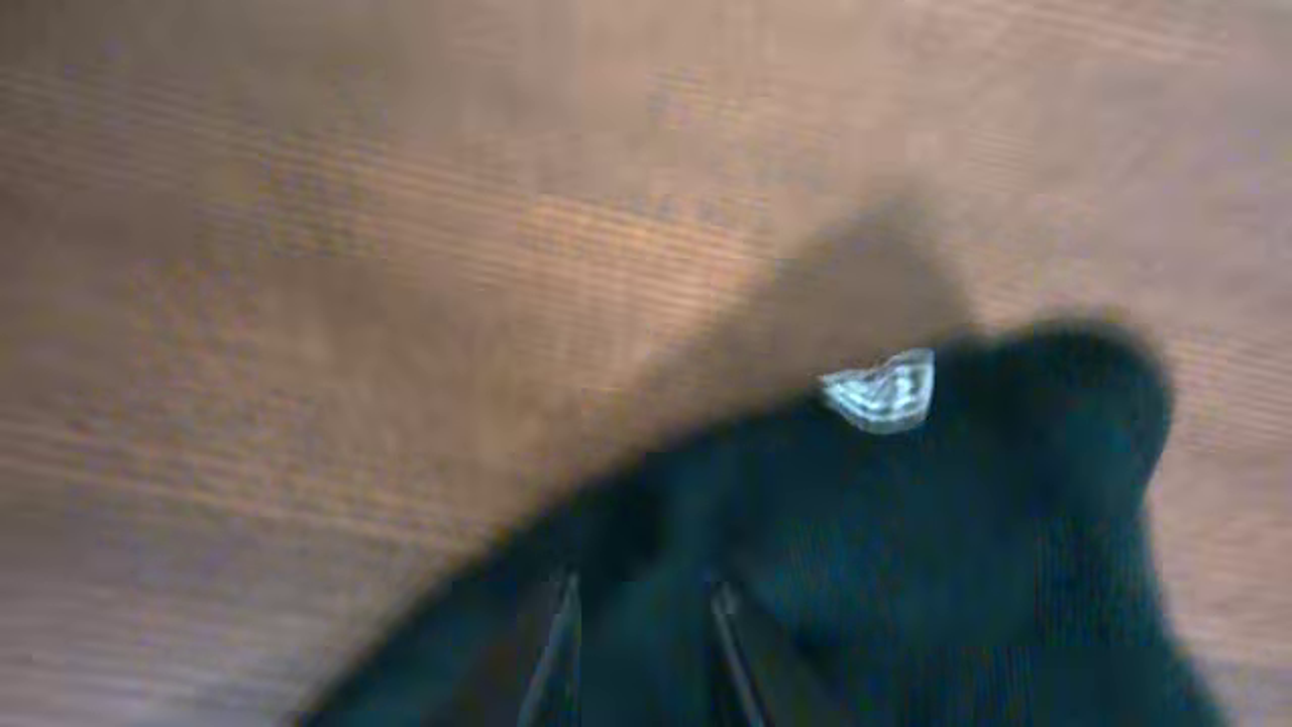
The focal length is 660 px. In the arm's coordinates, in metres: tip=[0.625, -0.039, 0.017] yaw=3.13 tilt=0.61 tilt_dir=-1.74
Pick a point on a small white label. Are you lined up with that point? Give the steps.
Small white label: at (885, 390)
Going straight down, the gripper lands at: (629, 575)
Error right in the picture ~ 0.047 m
Error up in the picture ~ 0.034 m
Picture right, in the arm's axes = (cos(yaw), sin(yaw)) = (cos(3.13), sin(3.13)) = (-1.000, 0.012)
Picture up, in the arm's axes = (-sin(yaw), cos(yaw)) = (-0.012, -1.000)
Move = error right * picture right + error up * picture up = 0.047 * (-1.000, 0.012) + 0.034 * (-0.012, -1.000) = (-0.047, -0.033) m
New position = tip + move = (0.625, -0.039) + (-0.047, -0.033) = (0.578, -0.072) m
Distance to move = sqrt((-0.047)**2 + (-0.033)**2) = 0.057 m
Lined up (within 0.02 m)? 0.057 >= 0.02, so no
